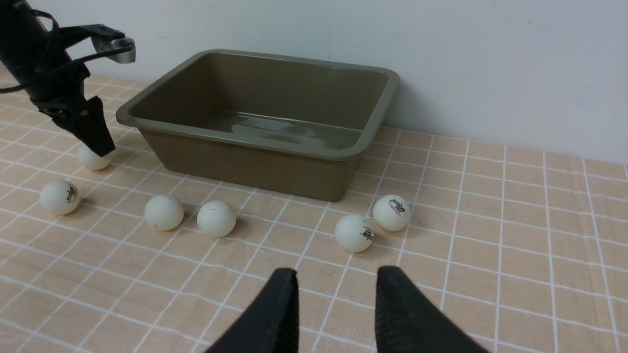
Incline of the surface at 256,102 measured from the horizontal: 87°
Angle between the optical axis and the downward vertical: 54°
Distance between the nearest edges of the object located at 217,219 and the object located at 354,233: 11 centimetres
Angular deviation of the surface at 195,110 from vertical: 9°
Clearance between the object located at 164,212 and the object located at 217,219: 3 centimetres
